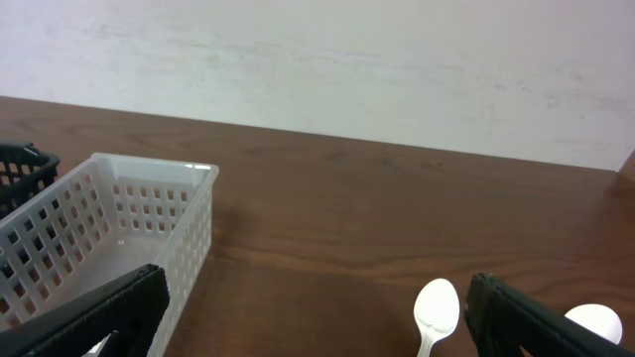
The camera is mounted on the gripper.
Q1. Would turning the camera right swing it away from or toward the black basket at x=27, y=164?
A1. away from

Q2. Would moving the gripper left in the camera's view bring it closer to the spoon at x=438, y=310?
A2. no

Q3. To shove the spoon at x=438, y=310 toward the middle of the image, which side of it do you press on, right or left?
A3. right

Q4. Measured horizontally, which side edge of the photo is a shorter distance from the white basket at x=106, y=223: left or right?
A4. left

